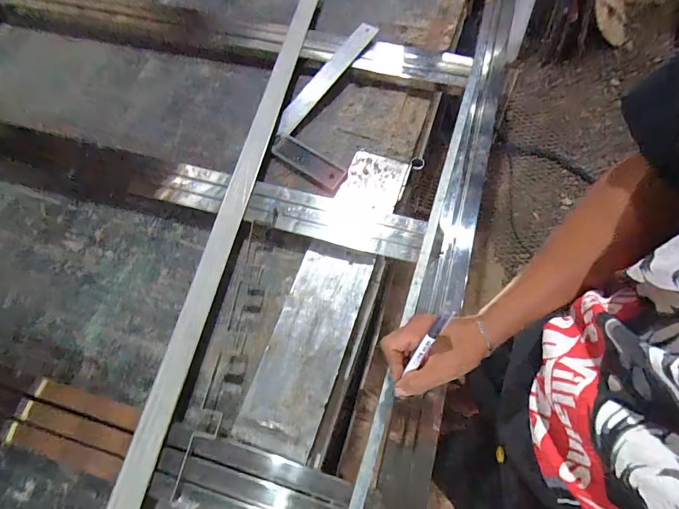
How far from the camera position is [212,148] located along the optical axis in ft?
2.397

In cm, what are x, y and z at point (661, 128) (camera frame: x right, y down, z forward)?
(25.7, -10.0, 30.1)

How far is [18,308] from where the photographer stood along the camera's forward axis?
0.599m

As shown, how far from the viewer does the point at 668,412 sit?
0.234 meters

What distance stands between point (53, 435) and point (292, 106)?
645 millimetres

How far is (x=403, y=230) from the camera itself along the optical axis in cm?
60.8

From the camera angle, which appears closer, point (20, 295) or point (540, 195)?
point (20, 295)

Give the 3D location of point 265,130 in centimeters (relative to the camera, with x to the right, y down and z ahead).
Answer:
(-13.6, -22.7, 69.5)

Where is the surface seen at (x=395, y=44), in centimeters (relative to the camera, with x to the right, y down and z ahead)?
(11.8, -44.2, 79.8)

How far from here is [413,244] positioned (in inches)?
23.48

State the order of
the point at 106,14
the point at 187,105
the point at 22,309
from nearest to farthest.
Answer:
the point at 22,309, the point at 187,105, the point at 106,14

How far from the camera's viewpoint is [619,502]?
10.31 inches

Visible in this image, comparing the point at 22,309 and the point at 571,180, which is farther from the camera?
the point at 571,180

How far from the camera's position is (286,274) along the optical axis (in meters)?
0.609

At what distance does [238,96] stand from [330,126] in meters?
0.211

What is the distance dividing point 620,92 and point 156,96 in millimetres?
2034

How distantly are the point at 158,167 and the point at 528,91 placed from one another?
1762 millimetres

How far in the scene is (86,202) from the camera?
0.681 m

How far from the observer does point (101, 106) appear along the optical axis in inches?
30.13

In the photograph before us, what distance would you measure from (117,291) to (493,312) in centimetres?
56.1

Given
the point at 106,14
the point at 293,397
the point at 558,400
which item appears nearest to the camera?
the point at 558,400

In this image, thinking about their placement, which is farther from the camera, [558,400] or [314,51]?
[314,51]

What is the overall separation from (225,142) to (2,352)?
49.3 centimetres
